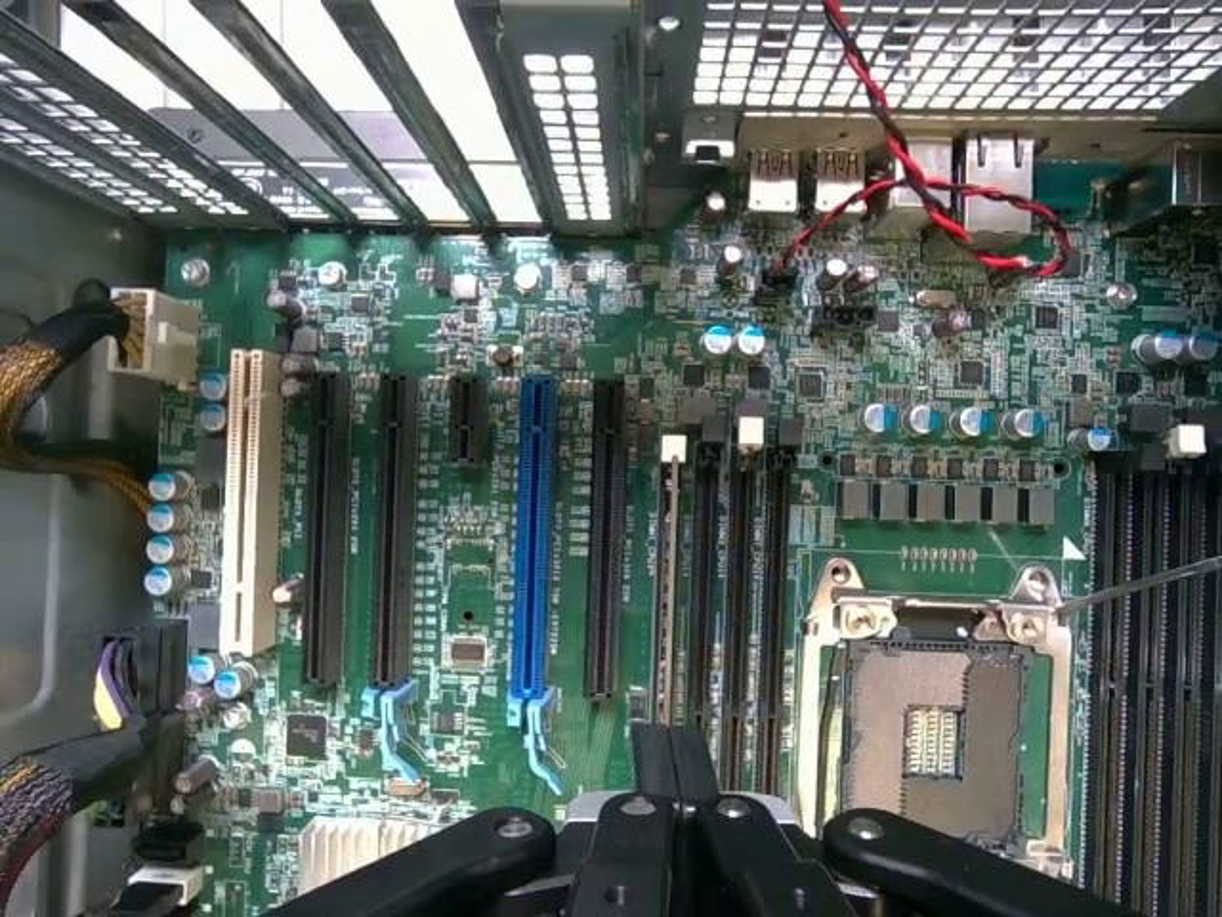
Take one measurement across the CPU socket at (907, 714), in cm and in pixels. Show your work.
Physical size ≈ 7.8 cm
Edges: (799, 710), (1070, 721)
Size in pixels = sqrt((1070 - 799)^2 + (721 - 710)^2) = 271 px
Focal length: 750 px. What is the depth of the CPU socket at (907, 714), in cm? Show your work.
Distance = focal length * physical size / size in pixels = 750 * 7.8 / 271 = 21.6 cm
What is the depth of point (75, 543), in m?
0.202
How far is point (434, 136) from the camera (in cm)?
16.0
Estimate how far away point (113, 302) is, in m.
0.198
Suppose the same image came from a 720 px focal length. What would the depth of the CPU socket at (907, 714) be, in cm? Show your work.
Distance = focal length * physical size / size in pixels = 720 * 7.8 / 271 = 20.7 cm
